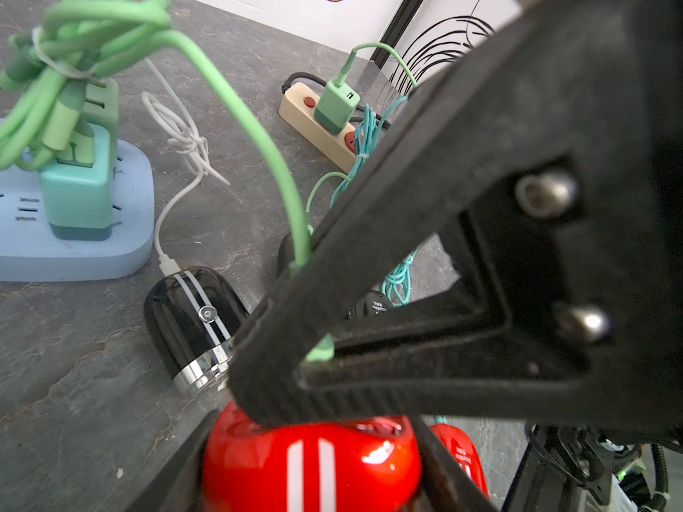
What's the depth to the black shaver seen at (191,318)?
Answer:
Approx. 0.159 m
For this image, is the spot at pixel (513,469) less than 0.1 m away from the camera?
Answer:
No
How far apart are the black shaver seen at (191,318) and the red shaver seen at (261,457) in real space, point to point?
Answer:
Approx. 0.124 m
Measure the straight-line distance from the pale blue power strip seen at (39,252) to the spot at pixel (88,246).
Answer:
Approx. 0.021 m
Let me know the depth of the pale blue power strip seen at (39,252).
Answer:
Approx. 0.134 m
Say whether the red shaver seen at (261,457) is located less than 0.03 m from the camera that shot this.
Answer:
No
In the actual world, the spot at pixel (258,76) is how far from the spot at pixel (322,114)?
Answer:
Approx. 0.135 m
